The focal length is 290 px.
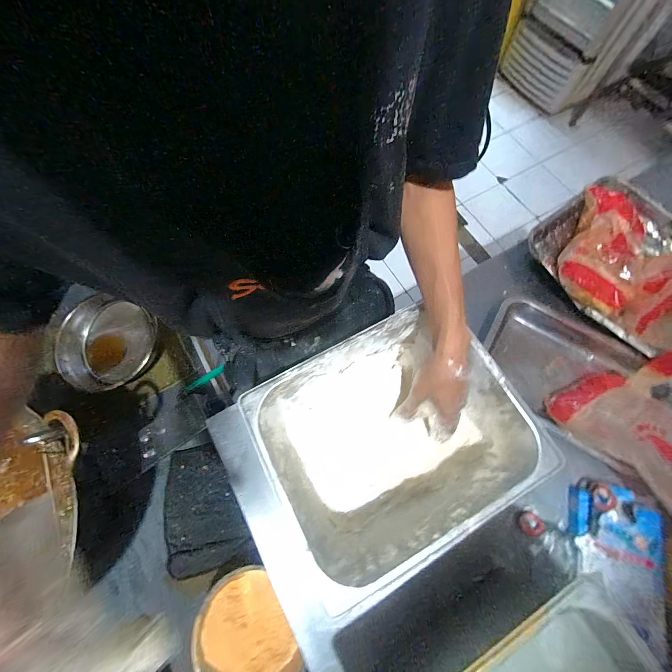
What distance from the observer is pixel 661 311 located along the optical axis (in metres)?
0.467

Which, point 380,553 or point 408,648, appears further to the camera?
point 408,648

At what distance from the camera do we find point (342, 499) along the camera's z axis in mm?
451

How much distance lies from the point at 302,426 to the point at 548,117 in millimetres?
2064

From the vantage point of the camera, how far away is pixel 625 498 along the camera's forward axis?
0.429 m

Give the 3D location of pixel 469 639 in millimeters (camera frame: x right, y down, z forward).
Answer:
(178, 406, 384)

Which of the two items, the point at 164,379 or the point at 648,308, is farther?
the point at 164,379

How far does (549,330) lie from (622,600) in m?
0.385

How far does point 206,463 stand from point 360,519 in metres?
0.404

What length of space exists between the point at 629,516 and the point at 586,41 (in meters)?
1.971

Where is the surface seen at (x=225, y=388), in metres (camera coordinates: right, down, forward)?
(-0.267, 0.126, 0.693)

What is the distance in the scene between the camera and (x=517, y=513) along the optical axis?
45.1 centimetres

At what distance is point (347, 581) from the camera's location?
31.3 cm

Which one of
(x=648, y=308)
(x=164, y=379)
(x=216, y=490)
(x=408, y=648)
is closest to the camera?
(x=408, y=648)

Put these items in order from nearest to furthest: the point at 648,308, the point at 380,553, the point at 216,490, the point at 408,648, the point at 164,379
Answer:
the point at 380,553 → the point at 408,648 → the point at 648,308 → the point at 216,490 → the point at 164,379

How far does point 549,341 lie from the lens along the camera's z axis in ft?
1.712

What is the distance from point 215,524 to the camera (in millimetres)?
607

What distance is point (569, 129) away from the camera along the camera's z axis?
5.015 feet

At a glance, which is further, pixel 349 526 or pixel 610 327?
pixel 610 327

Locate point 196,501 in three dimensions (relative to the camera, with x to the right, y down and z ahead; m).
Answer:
(-0.302, 0.359, 0.624)

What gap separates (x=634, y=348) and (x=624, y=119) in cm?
137.7

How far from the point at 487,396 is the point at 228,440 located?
415 mm

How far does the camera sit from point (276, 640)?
0.527 meters
